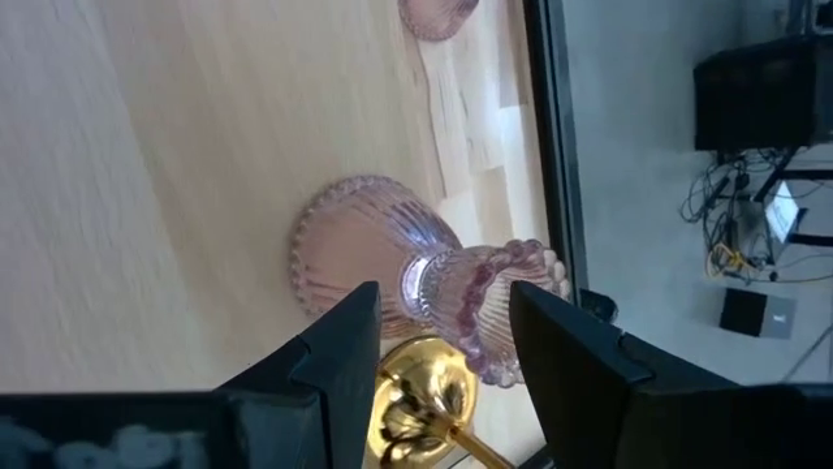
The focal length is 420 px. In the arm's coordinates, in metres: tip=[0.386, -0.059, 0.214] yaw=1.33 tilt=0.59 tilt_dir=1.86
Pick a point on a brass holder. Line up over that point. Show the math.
Brass holder: pixel (426, 383)
Where the gripper would land: (452, 304)
Gap right in the image ≈ 0.035 m, after correcting for the viewing angle (in raw pixels, the point is left of the landing spot)
Gap up in the image ≈ -0.055 m
Image right, in the arm's axes = (cos(yaw), sin(yaw)) = (cos(1.33), sin(1.33)) = (0.238, 0.971)
Image up, in the arm's axes = (-sin(yaw), cos(yaw)) = (-0.971, 0.238)
Move = gap right * image right + gap up * image up = 0.035 * (0.238, 0.971) + (-0.055) * (-0.971, 0.238) = (0.062, 0.021) m
Target = tip + move = (0.386, -0.059) + (0.062, 0.021) = (0.448, -0.038) m
Length of the move = sqrt(0.062^2 + 0.021^2) = 0.065 m
Lined up already (within 0.02 m)? 0.065 >= 0.02, so no
